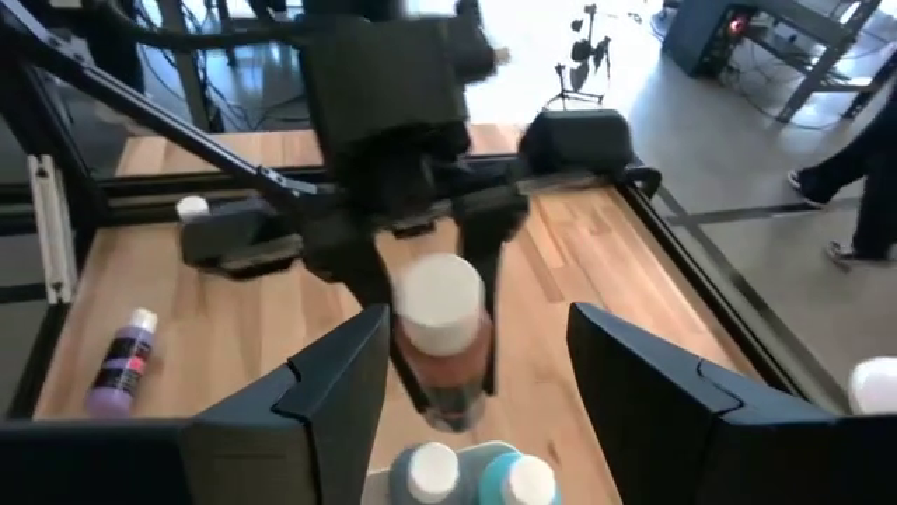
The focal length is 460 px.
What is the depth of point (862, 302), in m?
1.837
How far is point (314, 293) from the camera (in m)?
0.521
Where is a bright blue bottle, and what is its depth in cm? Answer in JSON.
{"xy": [519, 483], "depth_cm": 25.0}
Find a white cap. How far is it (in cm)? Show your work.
Position in the image: (440, 289)
Edges: (440, 254), (440, 355)
Size in pixels = 355 - 254 = 101 px
Actual size ≈ 3.2 cm
Distance from the camera = focal length · actual size / size in pixels = 460 · 3.2 / 101 = 14.6 cm
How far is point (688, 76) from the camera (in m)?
3.166
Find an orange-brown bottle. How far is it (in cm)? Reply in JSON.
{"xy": [443, 331], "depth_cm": 13.9}
